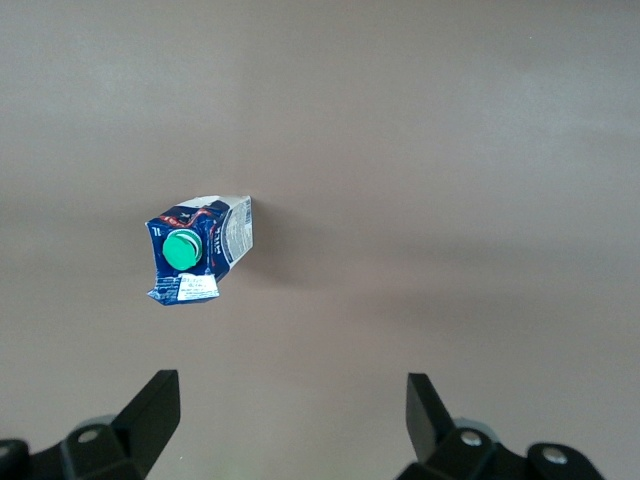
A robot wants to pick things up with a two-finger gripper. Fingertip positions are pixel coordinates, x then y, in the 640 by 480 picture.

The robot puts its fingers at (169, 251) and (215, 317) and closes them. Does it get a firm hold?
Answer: No

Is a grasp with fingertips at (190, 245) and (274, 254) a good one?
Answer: No

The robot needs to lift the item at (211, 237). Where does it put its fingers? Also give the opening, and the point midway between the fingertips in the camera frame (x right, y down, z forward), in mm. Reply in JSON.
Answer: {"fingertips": [[143, 252], [240, 265]], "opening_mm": 88, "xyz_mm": [-119, 16, 354]}

